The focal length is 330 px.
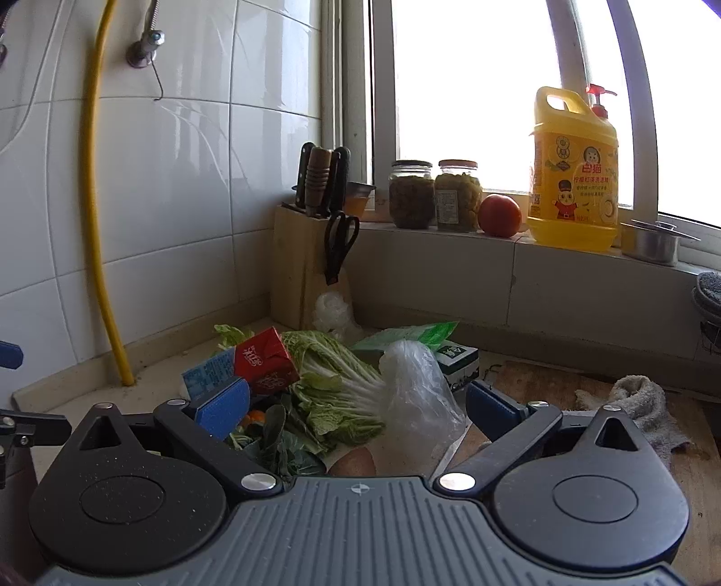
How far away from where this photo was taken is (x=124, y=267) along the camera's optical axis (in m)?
0.396

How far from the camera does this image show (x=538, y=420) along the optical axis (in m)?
0.077

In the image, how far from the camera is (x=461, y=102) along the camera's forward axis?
52.7 cm

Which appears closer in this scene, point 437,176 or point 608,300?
point 608,300

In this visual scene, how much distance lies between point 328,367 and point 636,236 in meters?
0.453

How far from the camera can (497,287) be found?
458 mm

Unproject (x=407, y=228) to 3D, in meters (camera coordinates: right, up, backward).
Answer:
(0.078, 0.125, -0.542)

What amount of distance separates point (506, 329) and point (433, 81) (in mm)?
480

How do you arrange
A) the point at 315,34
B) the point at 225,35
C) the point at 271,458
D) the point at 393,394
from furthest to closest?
the point at 315,34
the point at 225,35
the point at 393,394
the point at 271,458

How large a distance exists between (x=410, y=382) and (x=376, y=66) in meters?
0.619

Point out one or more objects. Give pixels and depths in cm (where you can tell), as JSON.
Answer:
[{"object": "green wrapper", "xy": [406, 336]}, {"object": "tomato", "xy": [499, 215], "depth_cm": 45.1}, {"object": "clear plastic bag", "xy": [415, 388]}, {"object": "yellow detergent bottle", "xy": [572, 180], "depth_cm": 35.2}]

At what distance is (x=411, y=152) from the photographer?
603mm

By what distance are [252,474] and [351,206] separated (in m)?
0.575

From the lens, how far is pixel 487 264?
459mm

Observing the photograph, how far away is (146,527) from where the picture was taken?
38mm

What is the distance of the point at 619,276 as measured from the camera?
0.352 metres

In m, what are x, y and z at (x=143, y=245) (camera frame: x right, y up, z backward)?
(-0.319, 0.087, -0.417)

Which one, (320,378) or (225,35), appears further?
(225,35)
